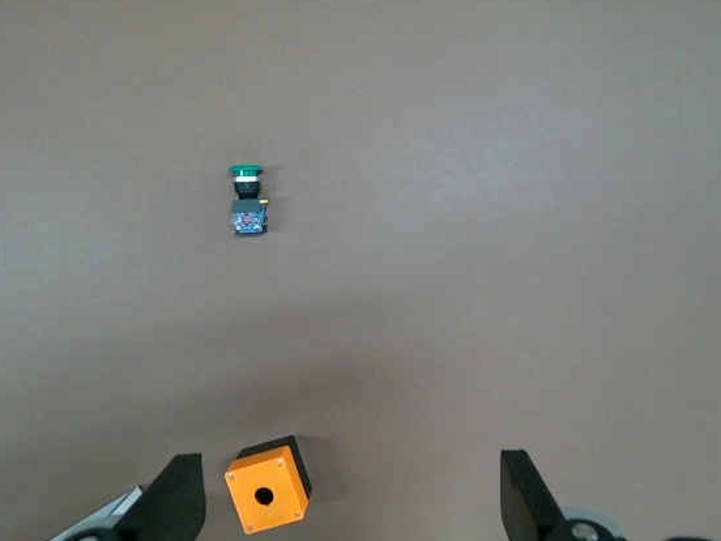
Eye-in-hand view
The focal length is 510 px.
The camera sees the surface at (x=669, y=391) at a depth of 59.3 centimetres.
The green-capped button seen at (x=246, y=196) appears at a camera distance of 58.9 centimetres.
Measured from the camera, the surface at (x=25, y=425) is 65.8 centimetres away.
